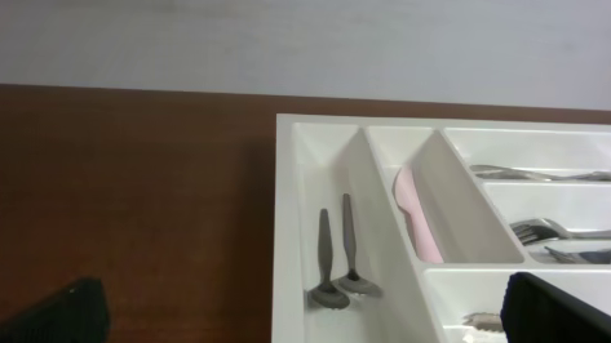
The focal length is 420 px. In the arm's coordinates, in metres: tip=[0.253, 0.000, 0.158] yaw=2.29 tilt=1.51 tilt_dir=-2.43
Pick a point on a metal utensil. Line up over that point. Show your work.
Metal utensil: pixel (352, 283)
Where the gripper would land: below the picture
Gap right in the picture ≈ 0.044 m
Gap up in the picture ≈ 0.153 m
Picture right, in the arm's axes = (cos(yaw), sin(yaw)) = (cos(2.29), sin(2.29)) = (-0.659, 0.752)
Picture up, in the arm's axes = (-sin(yaw), cos(yaw)) = (-0.752, -0.659)
Move = gap right * picture right + gap up * picture up = 0.044 * (-0.659, 0.752) + 0.153 * (-0.752, -0.659) = (-0.144, -0.068) m
Goal = tip + move = (0.253, 0.000) + (-0.144, -0.068) = (0.109, -0.068) m
Distance to move = sqrt((-0.144)^2 + (-0.068)^2) = 0.159 m
Lined up to begin with (within 0.02 m)? 0.159 >= 0.02, so no
